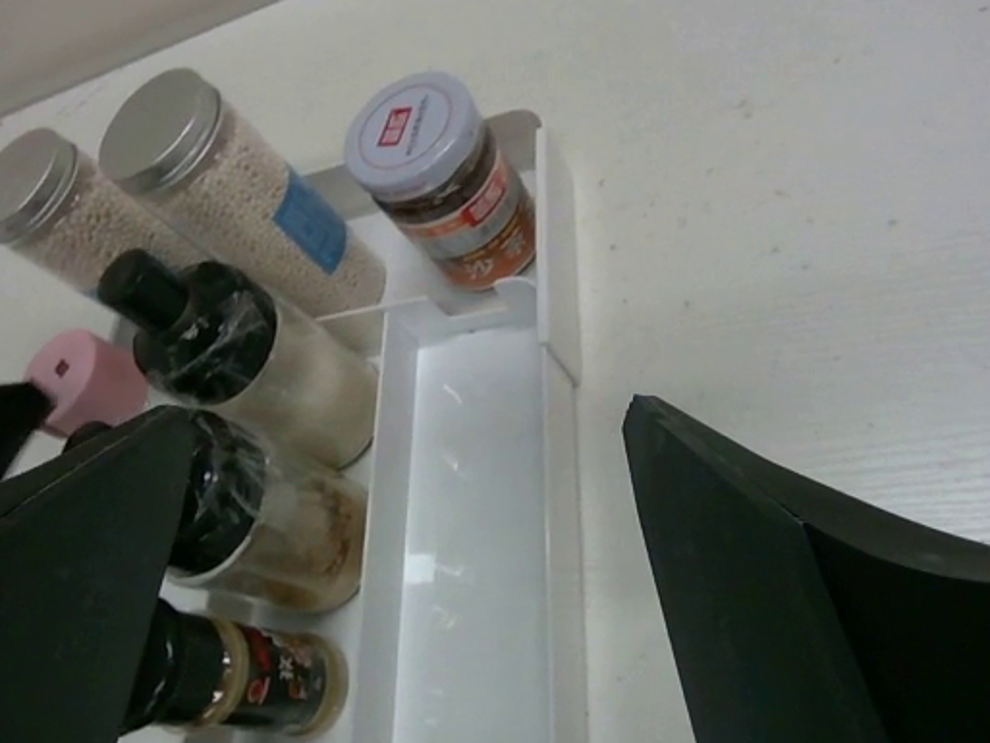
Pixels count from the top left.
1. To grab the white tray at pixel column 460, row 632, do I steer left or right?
right
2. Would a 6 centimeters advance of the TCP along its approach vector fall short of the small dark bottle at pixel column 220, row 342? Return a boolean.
true
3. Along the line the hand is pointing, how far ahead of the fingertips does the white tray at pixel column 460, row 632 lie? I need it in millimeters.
19 millimeters
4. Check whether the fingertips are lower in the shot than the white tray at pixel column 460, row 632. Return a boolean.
false
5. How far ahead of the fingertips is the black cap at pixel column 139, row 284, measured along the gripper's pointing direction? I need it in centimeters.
10.4 centimeters
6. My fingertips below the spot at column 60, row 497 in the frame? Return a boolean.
false
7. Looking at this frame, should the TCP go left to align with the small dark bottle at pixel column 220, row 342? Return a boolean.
true
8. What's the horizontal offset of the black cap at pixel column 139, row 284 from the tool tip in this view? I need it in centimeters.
9.9 centimeters to the left
